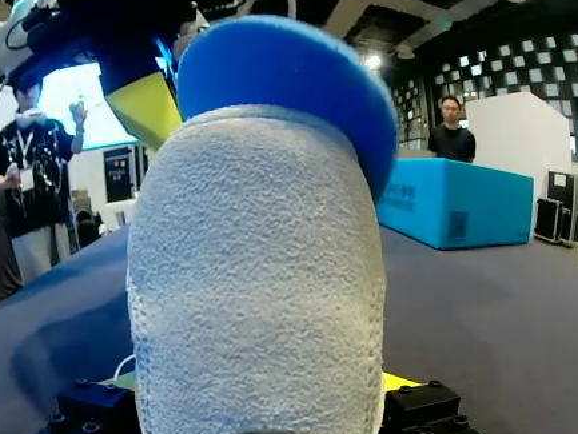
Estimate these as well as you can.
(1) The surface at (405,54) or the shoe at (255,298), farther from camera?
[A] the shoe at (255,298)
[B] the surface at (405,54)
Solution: [B] the surface at (405,54)
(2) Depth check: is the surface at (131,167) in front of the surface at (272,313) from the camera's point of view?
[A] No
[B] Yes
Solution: [A] No
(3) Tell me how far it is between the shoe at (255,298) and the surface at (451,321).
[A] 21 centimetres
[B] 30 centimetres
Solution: [A] 21 centimetres
